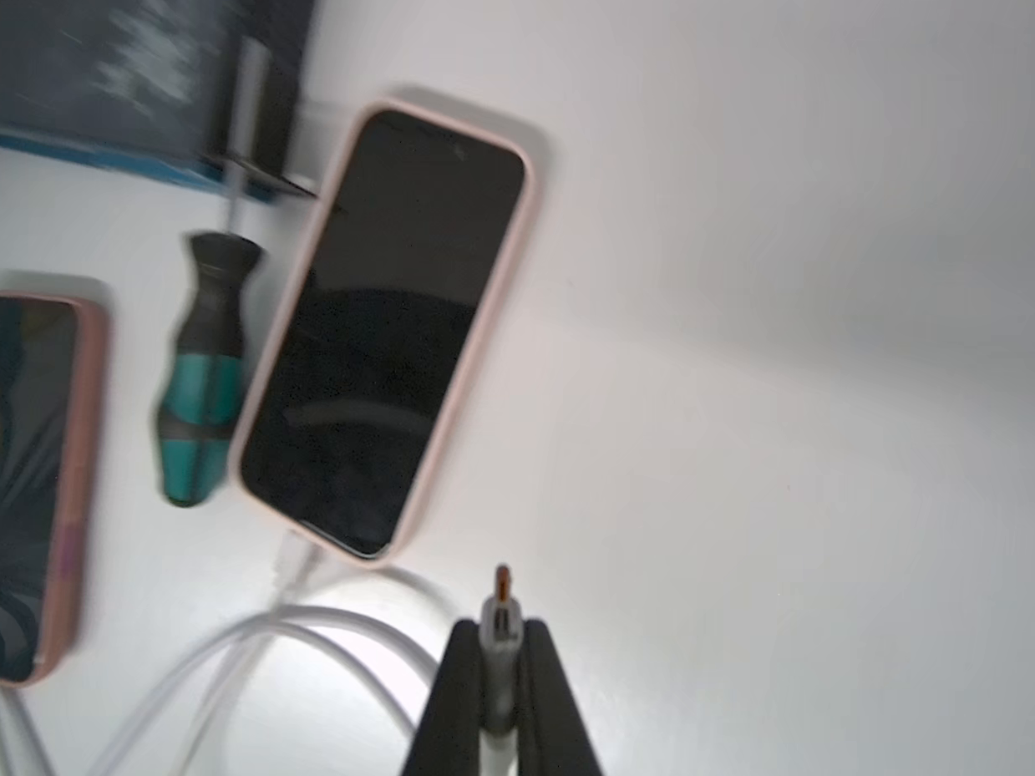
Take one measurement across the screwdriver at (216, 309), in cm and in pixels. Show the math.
Real size ~ 15.6 cm
Opposite edges: (182, 506), (262, 45)
Size in pixels = sqrt((262 - 182)**2 + (506 - 45)**2) = 468 px
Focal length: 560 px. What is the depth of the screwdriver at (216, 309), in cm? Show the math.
Distance = focal length * real size / size in pixels = 560 * 15.6 / 468 = 18.7 cm
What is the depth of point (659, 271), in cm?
19.2
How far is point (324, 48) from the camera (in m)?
0.228
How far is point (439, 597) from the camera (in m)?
0.204
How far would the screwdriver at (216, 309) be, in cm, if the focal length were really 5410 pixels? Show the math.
Distance = focal length * real size / size in pixels = 5410 * 15.6 / 468 = 180.3 cm
